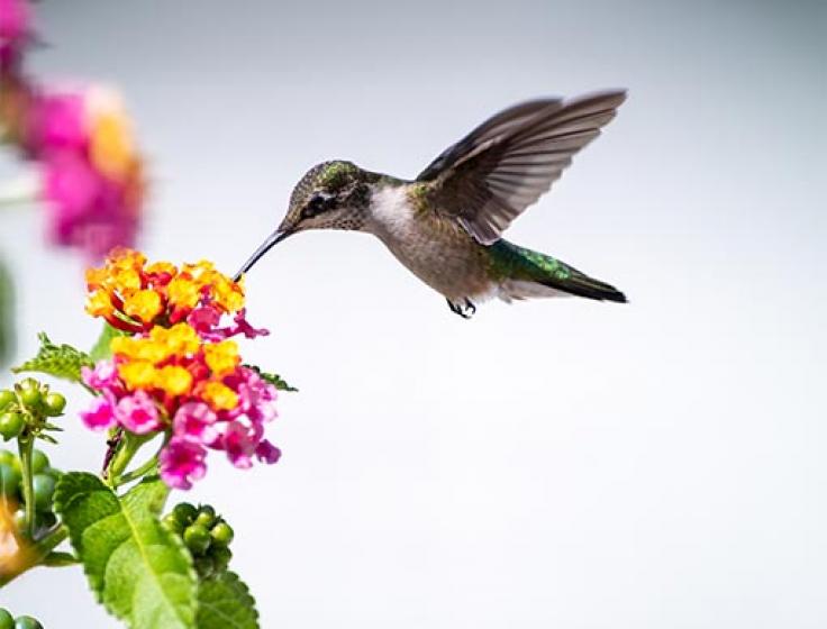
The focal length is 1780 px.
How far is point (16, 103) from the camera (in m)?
0.204
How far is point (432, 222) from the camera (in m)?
0.327
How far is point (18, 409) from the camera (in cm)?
22.8
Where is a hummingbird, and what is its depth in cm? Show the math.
Pixel: (465, 204)
Opposite edges: (236, 275), (614, 117)
Size in the image = sqrt((614 - 236)^2 + (275 - 117)^2) = 410 px
Physical size ≈ 7.4 cm
Distance = focal length * physical size / size in the image = 1780 * 7.4 / 410 = 32.1 cm
